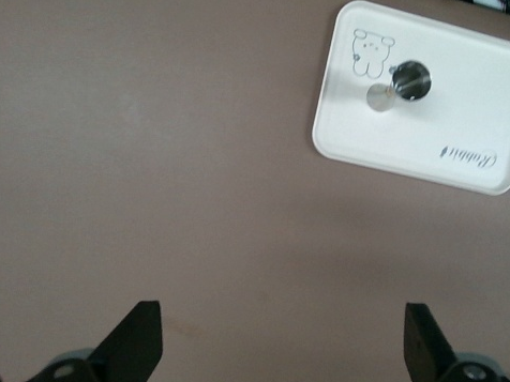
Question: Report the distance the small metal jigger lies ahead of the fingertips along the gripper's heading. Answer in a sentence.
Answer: In the pointing direction, the distance still to close between the jaws and the small metal jigger is 31.8 cm.

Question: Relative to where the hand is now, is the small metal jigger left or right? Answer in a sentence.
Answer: To bring the tool in line with the small metal jigger, nudge it right.

